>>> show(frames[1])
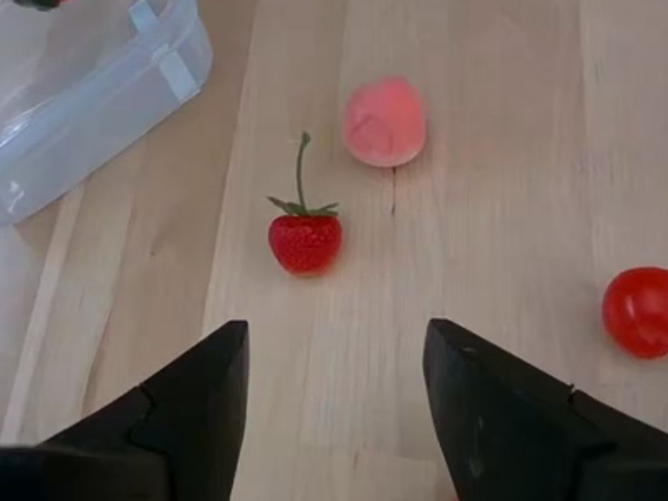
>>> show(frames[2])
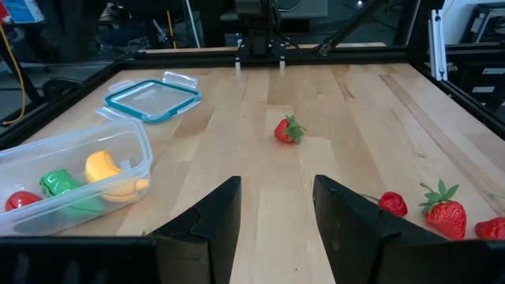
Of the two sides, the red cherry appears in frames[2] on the left.
